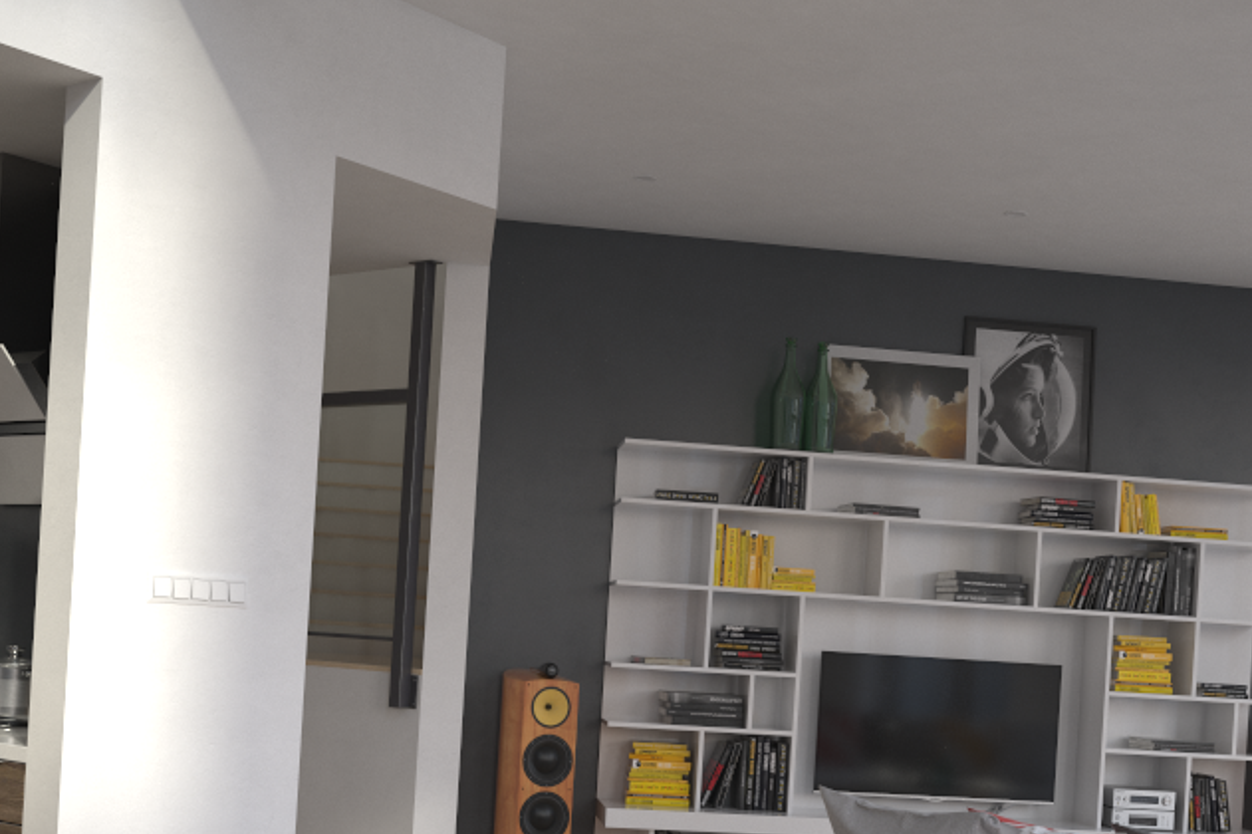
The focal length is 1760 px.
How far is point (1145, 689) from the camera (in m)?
7.904
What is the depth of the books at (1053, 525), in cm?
786.3
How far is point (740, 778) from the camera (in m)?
7.660
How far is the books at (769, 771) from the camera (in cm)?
769.5
